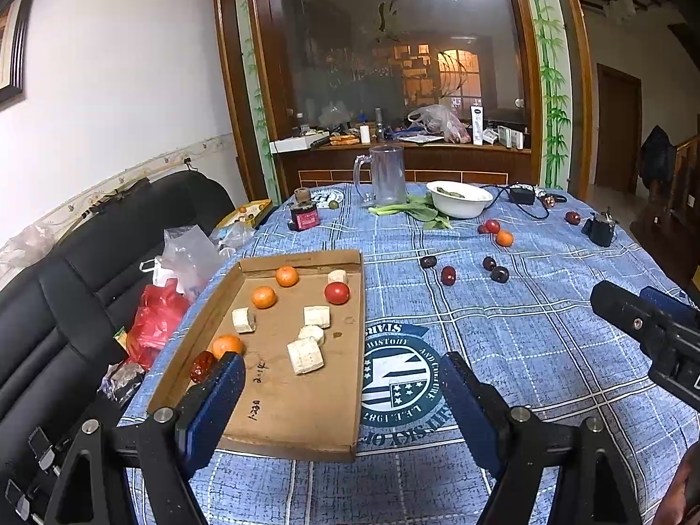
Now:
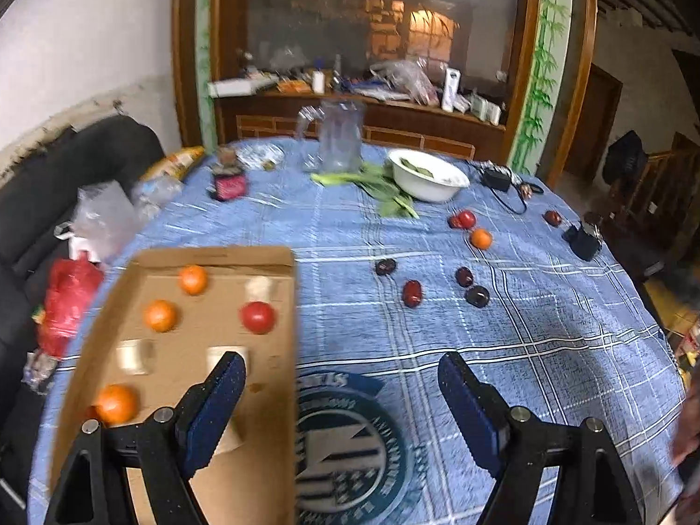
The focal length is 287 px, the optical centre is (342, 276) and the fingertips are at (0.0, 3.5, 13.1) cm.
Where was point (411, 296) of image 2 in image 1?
[447, 276]
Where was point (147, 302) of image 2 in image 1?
[250, 290]
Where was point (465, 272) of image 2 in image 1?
[489, 259]
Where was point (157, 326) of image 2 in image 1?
[260, 302]
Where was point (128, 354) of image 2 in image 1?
[241, 315]
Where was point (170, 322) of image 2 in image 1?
[271, 300]
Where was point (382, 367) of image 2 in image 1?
[427, 320]
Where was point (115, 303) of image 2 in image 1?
[222, 293]
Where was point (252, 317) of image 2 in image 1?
[333, 293]
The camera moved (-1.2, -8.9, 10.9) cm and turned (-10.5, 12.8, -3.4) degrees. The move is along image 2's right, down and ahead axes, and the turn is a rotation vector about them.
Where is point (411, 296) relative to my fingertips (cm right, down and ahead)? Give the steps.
Same point in image 1: (447, 276)
Lens distortion: small
Corrected for the turn = (447, 276) rotated by (10.5, -12.8, 3.4) degrees = (381, 228)
Parallax in y = 228 − 296 = -68 px
Pixels from centre = 228 − 276 = -48 px
Depth = (focal length × move down − pixels from centre × move ahead) / parallax = (287 × (-8.9) − (-48) × 10.9) / (-68) = (-2554.3 − (-523.2)) / (-68) = -2031.1 / (-68) = 29.9 cm
Right of the camera ≈ 7.4 cm
Down from the camera ≈ 2.1 cm
From the fingertips = (right, down, depth) − fingertips = (7.4, 2.1, 29.9) − (0.0, 3.5, 13.1) = (7.4, -1.4, 16.8) cm
Is that point where the fingertips would close? no
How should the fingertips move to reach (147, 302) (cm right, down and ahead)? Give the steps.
Same point in image 1: (250, 290)
Lens distortion: significant, but it mostly cancels in the depth
Corrected for the turn = (250, 290) rotated by (10.5, -12.8, 3.4) degrees = (172, 227)
Parallax in y = 227 − 302 = -75 px
Pixels from centre = 227 − 276 = -49 px
Depth = (focal length × move down − pixels from centre × move ahead) / parallax = (287 × (-8.9) − (-49) × 10.9) / (-75) = (-2554.3 − (-534.1)) / (-75) = -2020.2 / (-75) = 26.9 cm
Right of the camera ≈ -22.0 cm
Down from the camera ≈ 2.9 cm
From the fingertips = (right, down, depth) − fingertips = (-22.0, 2.9, 26.9) − (0.0, 3.5, 13.1) = (-22.0, -0.6, 13.8) cm
Is that point where the fingertips would close? no
